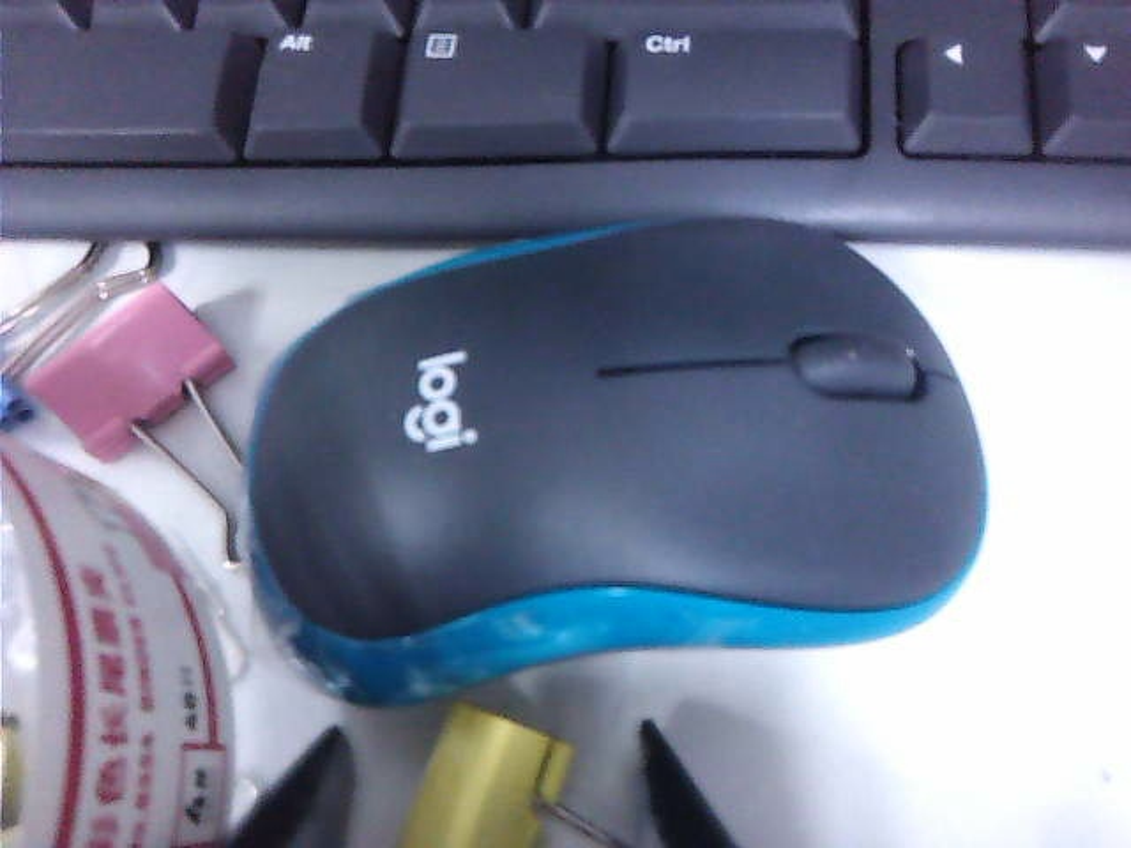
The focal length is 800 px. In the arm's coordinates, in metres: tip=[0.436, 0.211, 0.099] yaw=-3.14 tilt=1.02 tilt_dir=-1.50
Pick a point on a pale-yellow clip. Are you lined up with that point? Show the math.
Pale-yellow clip: at (486, 778)
Going straight down, the gripper lands at: (500, 734)
Error right in the picture: about -0.001 m
Error up in the picture: about -0.005 m
Picture right, in the arm's axes = (cos(yaw), sin(yaw)) = (cos(-3.14), sin(-3.14)) = (-1.000, -0.002)
Picture up, in the arm's axes = (-sin(yaw), cos(yaw)) = (0.002, -1.000)
Move = error right * picture right + error up * picture up = -0.001 * (-1.000, -0.002) + (-0.005) * (0.002, -1.000) = (0.001, 0.005) m
Target = tip + move = (0.436, 0.211) + (0.001, 0.005) = (0.437, 0.216) m
Length of the move = sqrt(0.001^2 + 0.005^2) = 0.005 m
Lined up (within 0.02 m)? 0.005 < 0.02, so yes
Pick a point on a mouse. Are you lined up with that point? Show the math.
Mouse: at (619, 460)
Going straight down, the gripper lands at: (500, 734)
Error right in the picture: about 0.016 m
Error up in the picture: about 0.025 m
Picture right, in the arm's axes = (cos(yaw), sin(yaw)) = (cos(-3.14), sin(-3.14)) = (-1.000, -0.002)
Picture up, in the arm's axes = (-sin(yaw), cos(yaw)) = (0.002, -1.000)
Move = error right * picture right + error up * picture up = 0.016 * (-1.000, -0.002) + 0.025 * (0.002, -1.000) = (-0.016, -0.025) m
Target = tip + move = (0.436, 0.211) + (-0.016, -0.025) = (0.420, 0.186) m
Length of the move = sqrt((-0.016)^2 + (-0.025)^2) = 0.030 m
Lined up (within 0.02 m)? 0.030 >= 0.02, so no
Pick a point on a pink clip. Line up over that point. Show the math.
Pink clip: at (129, 371)
Going straight down, the gripper lands at: (500, 734)
Error right in the picture: about -0.063 m
Error up in the picture: about 0.053 m
Picture right, in the arm's axes = (cos(yaw), sin(yaw)) = (cos(-3.14), sin(-3.14)) = (-1.000, -0.002)
Picture up, in the arm's axes = (-sin(yaw), cos(yaw)) = (0.002, -1.000)
Move = error right * picture right + error up * picture up = -0.063 * (-1.000, -0.002) + 0.053 * (0.002, -1.000) = (0.063, -0.053) m
Target = tip + move = (0.436, 0.211) + (0.063, -0.053) = (0.499, 0.158) m
Length of the move = sqrt(0.063^2 + (-0.053)^2) = 0.082 m
Already lined up (within 0.02 m)? 0.082 >= 0.02, so no
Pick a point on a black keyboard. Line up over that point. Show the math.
Black keyboard: at (532, 106)
Going straight down, the gripper lands at: (500, 734)
Error right in the picture: about 0.002 m
Error up in the picture: about 0.088 m
Picture right, in the arm's axes = (cos(yaw), sin(yaw)) = (cos(-3.14), sin(-3.14)) = (-1.000, -0.002)
Picture up, in the arm's axes = (-sin(yaw), cos(yaw)) = (0.002, -1.000)
Move = error right * picture right + error up * picture up = 0.002 * (-1.000, -0.002) + 0.088 * (0.002, -1.000) = (-0.002, -0.088) m
Target = tip + move = (0.436, 0.211) + (-0.002, -0.088) = (0.434, 0.123) m
Length of the move = sqrt((-0.002)^2 + (-0.088)^2) = 0.088 m
Already lined up (within 0.02 m)? 0.088 >= 0.02, so no
